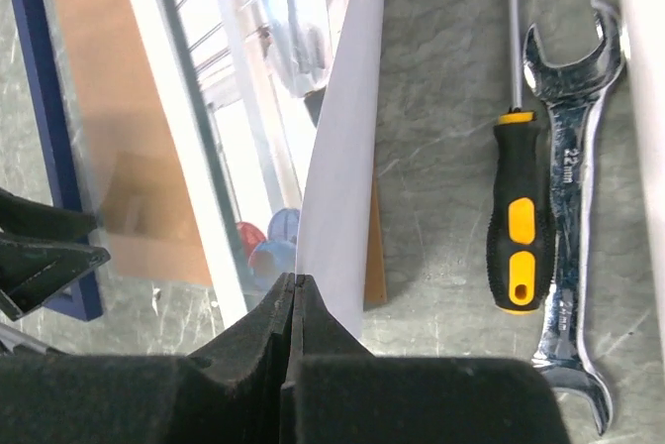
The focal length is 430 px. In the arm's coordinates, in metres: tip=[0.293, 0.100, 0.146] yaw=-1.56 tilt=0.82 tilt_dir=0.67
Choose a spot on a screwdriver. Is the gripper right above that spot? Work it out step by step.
Screwdriver: at (522, 239)
Where the gripper would land: (428, 209)
Offset right in the image ≈ 0.057 m
Offset up in the image ≈ -0.004 m
Image right, in the arm's axes = (cos(yaw), sin(yaw)) = (cos(-1.56), sin(-1.56)) = (0.011, -1.000)
Image up, in the arm's axes = (-sin(yaw), cos(yaw)) = (1.000, 0.011)
Move = offset right × image right + offset up × image up = 0.057 × (0.011, -1.000) + (-0.004) × (1.000, 0.011) = (-0.003, -0.057) m
New position = tip + move = (0.293, 0.100) + (-0.003, -0.057) = (0.290, 0.043) m
Distance to move = √((-0.003)² + (-0.057)²) = 0.057 m
Lined up (within 0.02 m)? 0.057 ≥ 0.02, so no
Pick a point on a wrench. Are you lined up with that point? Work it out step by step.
Wrench: at (571, 85)
Where the gripper would land: (428, 209)
Offset right in the image ≈ 0.068 m
Offset up in the image ≈ 0.069 m
Image right, in the arm's axes = (cos(yaw), sin(yaw)) = (cos(-1.56), sin(-1.56)) = (0.011, -1.000)
Image up, in the arm's axes = (-sin(yaw), cos(yaw)) = (1.000, 0.011)
Move = offset right × image right + offset up × image up = 0.068 × (0.011, -1.000) + 0.069 × (1.000, 0.011) = (0.070, -0.067) m
New position = tip + move = (0.293, 0.100) + (0.070, -0.067) = (0.363, 0.033) m
Distance to move = √(0.070² + (-0.067)²) = 0.097 m
Lined up (within 0.02 m)? 0.097 ≥ 0.02, so no
